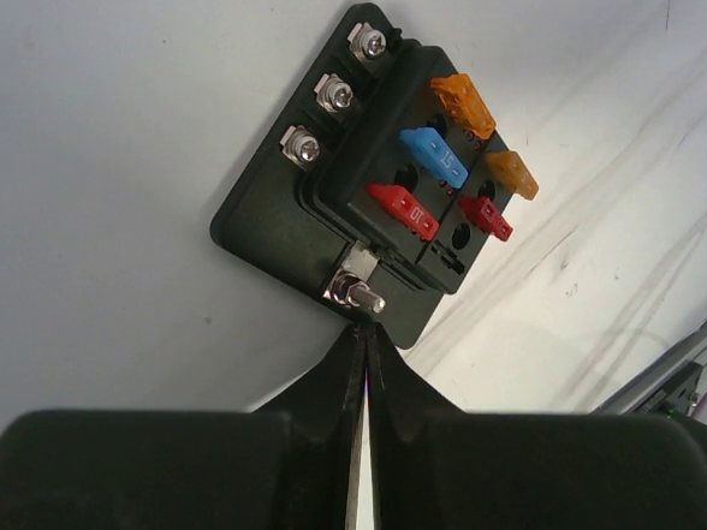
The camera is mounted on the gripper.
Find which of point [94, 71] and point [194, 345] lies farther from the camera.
Between point [94, 71] and point [194, 345], the one lying at greater depth is point [194, 345].
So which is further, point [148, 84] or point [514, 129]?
Given point [148, 84] and point [514, 129], the farther one from the lens is point [514, 129].
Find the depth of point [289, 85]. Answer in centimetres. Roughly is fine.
From the lens, point [289, 85] is about 11 centimetres away.
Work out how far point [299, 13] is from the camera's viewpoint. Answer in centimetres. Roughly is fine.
The range from the camera to point [299, 13] is 11 centimetres.
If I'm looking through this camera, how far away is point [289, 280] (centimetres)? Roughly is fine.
Looking through the camera, point [289, 280] is about 13 centimetres away.
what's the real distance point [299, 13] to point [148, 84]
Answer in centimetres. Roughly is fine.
Taking depth into account, point [299, 13] and point [148, 84] are 4 centimetres apart.
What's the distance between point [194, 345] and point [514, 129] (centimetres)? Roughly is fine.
The distance separating point [194, 345] and point [514, 129] is roughly 13 centimetres.
